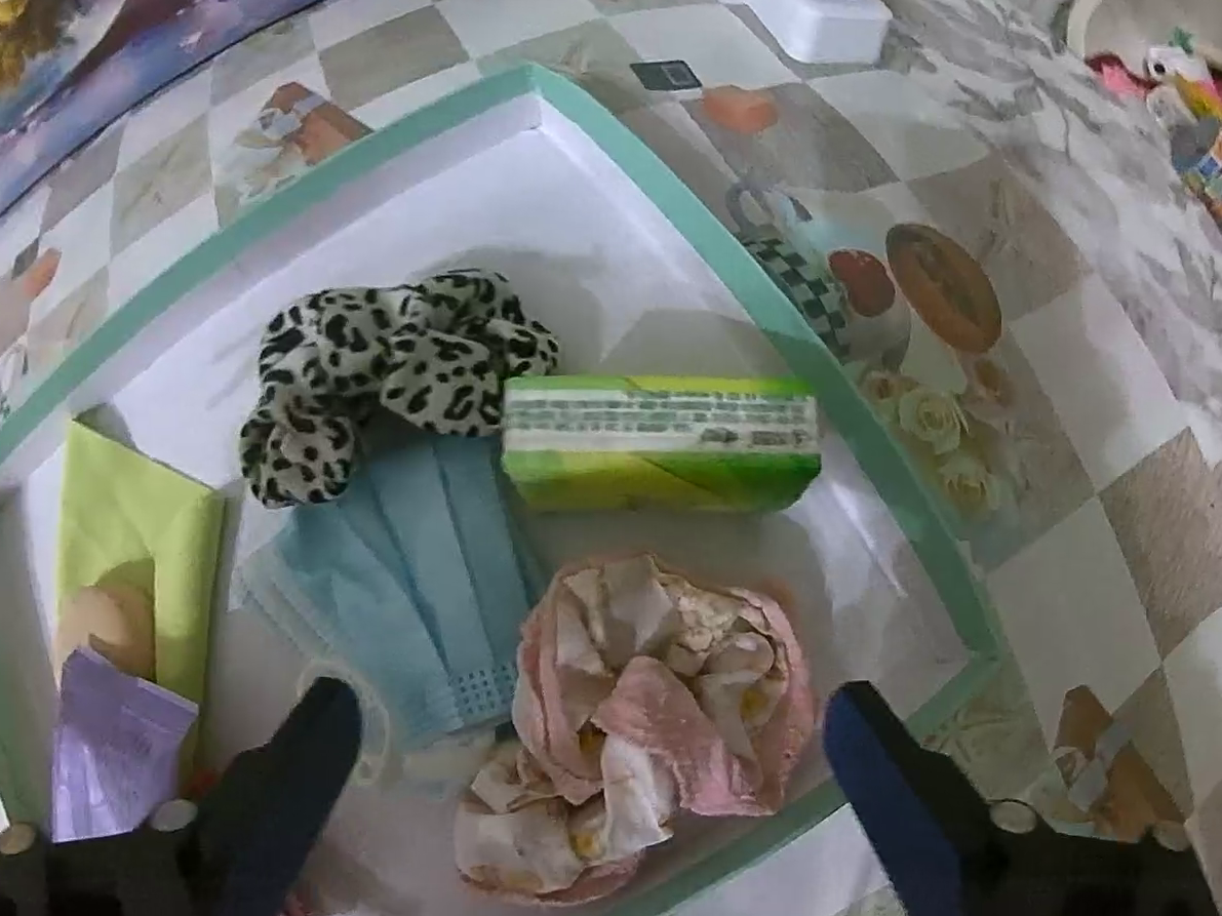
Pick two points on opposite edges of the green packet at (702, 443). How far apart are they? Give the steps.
Actual span ≈ 6.3 cm
Opposite edges: (503, 443), (819, 443)
Span in pixels = 819 − 503 = 316 px
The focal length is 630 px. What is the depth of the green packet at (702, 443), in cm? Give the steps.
Distance from the camera = focal length × actual span ÷ span in pixels = 630 × 6.3 ÷ 316 = 12.6 cm
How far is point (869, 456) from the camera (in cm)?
14.8
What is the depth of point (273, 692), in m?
0.161
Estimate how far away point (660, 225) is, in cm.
18.1
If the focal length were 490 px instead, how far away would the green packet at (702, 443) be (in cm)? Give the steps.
Distance from the camera = focal length × actual span ÷ span in pixels = 490 × 6.3 ÷ 316 = 9.8 cm
